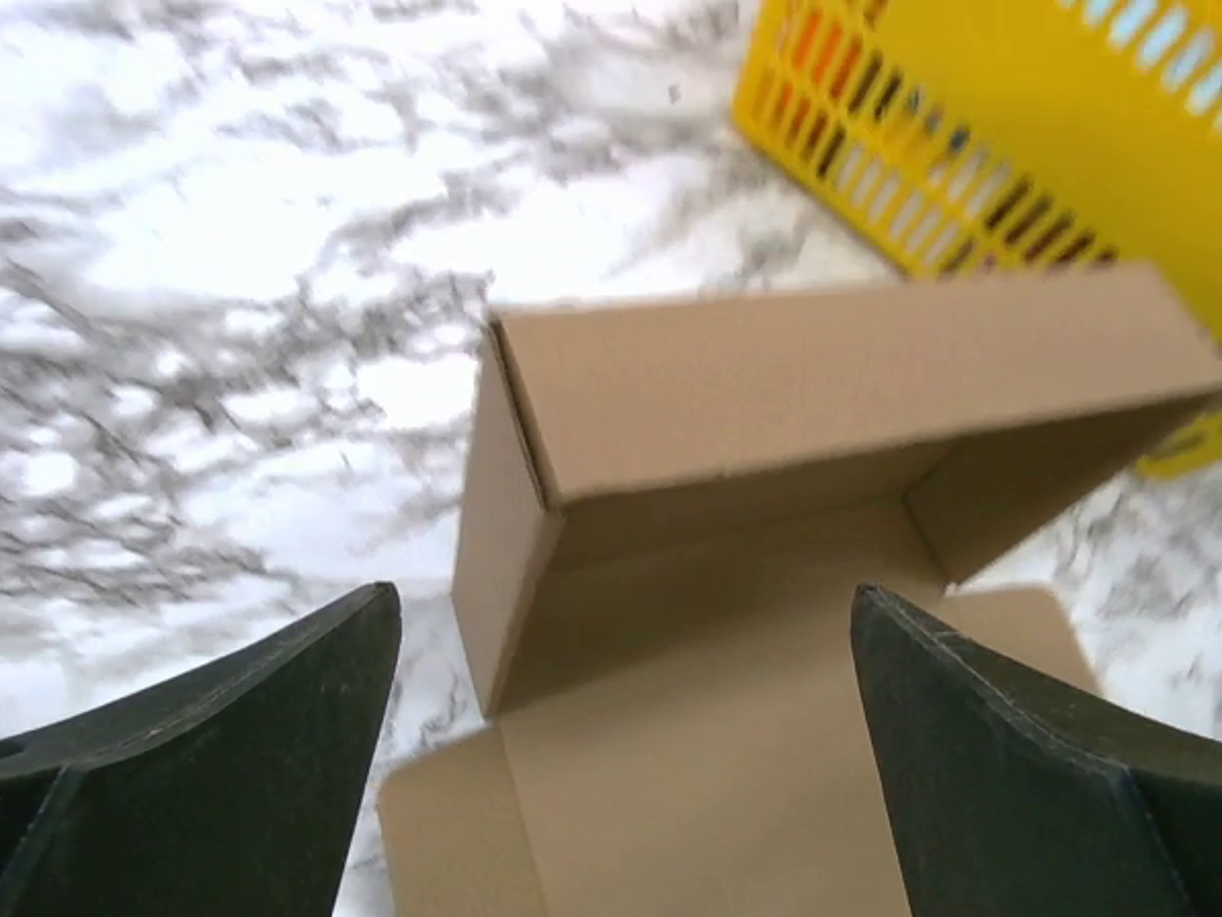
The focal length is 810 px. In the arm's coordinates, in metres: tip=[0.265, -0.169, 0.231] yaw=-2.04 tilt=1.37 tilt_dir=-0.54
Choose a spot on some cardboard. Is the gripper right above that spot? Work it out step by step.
Cardboard: at (696, 470)
Going straight down, the gripper lands at: (486, 778)
Gap right in the image ≈ 0.026 m
Gap up in the image ≈ 0.047 m
Image right, in the arm's axes = (cos(yaw), sin(yaw)) = (cos(-2.04), sin(-2.04)) = (-0.452, -0.892)
Image up, in the arm's axes = (-sin(yaw), cos(yaw)) = (0.892, -0.452)
Move = gap right × image right + gap up × image up = 0.026 × (-0.452, -0.892) + 0.047 × (0.892, -0.452) = (0.030, -0.044) m
Target = tip + move = (0.265, -0.169) + (0.030, -0.044) = (0.295, -0.213) m
Distance to move = √(0.030² + (-0.044)²) = 0.053 m
Lined up (within 0.02 m)? 0.053 ≥ 0.02, so no
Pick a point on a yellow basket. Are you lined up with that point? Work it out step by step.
Yellow basket: at (983, 134)
Going straight down, the gripper lands at: (486, 778)
Gap right in the image ≈ 0.220 m
Gap up in the image ≈ 0.324 m
Image right, in the arm's axes = (cos(yaw), sin(yaw)) = (cos(-2.04), sin(-2.04)) = (-0.452, -0.892)
Image up, in the arm's axes = (-sin(yaw), cos(yaw)) = (0.892, -0.452)
Move = gap right × image right + gap up × image up = 0.220 × (-0.452, -0.892) + 0.324 × (0.892, -0.452) = (0.190, -0.343) m
Target = tip + move = (0.265, -0.169) + (0.190, -0.343) = (0.455, -0.512) m
Distance to move = √(0.190² + (-0.343)²) = 0.392 m
Lined up (within 0.02 m)? 0.392 ≥ 0.02, so no
